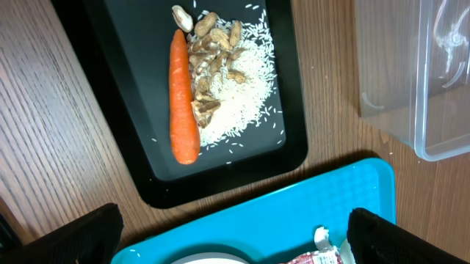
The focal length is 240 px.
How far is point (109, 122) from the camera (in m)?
0.220
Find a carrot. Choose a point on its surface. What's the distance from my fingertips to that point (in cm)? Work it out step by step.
Where the fingertips would meet: pixel (233, 217), depth ≈ 9.5 cm
Carrot: pixel (183, 125), depth ≈ 24.2 cm
Forward = object depth - fingertip depth = 24.2 - 9.5 = 14.7 cm
Right of the fingertips ≈ -5.1 cm
Down from the fingertips ≈ -4.1 cm
Distance = √(forward² + right² + down²) = √(14.7² + (-5.1)² + (-4.1)²) = 16.1 cm
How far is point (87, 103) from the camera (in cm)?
24.4
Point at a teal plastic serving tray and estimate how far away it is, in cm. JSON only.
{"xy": [260, 231], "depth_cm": 34.5}
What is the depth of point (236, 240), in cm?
34.2
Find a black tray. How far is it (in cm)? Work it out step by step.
Location: (120, 30)
Edge pixels: (100, 105), (299, 79)
Apparent size = √((299 - 100)² + (105 - 79)²) = 201 px
True size ≈ 19.3 cm
Depth = focal length · true size / apparent size = 240 · 19.3 / 201 = 23.0 cm
